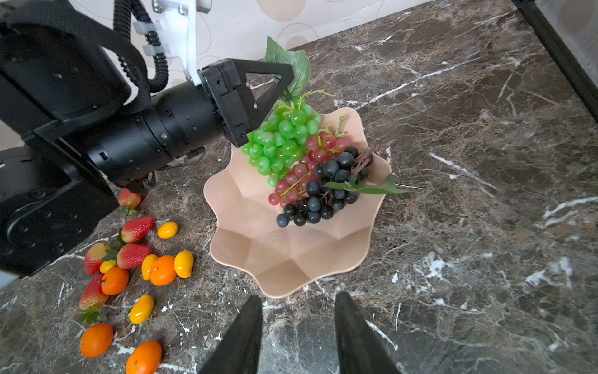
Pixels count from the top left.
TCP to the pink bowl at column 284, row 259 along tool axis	14.3cm.
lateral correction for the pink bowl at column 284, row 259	Left.
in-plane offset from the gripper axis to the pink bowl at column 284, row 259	Left: 1.7cm, down: 11.8cm.
